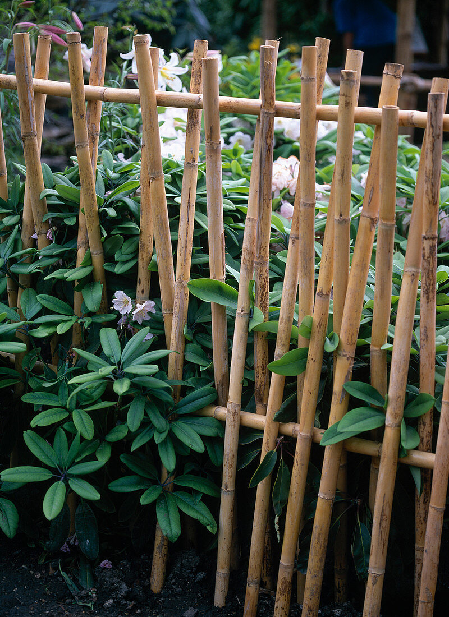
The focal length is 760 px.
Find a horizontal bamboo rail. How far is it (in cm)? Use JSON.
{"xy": [317, 436], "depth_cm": 143.4}
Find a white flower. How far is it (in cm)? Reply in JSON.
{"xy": [170, 73], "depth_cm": 186.4}
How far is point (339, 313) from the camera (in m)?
1.393
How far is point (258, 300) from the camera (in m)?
1.460
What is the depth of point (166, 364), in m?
1.558
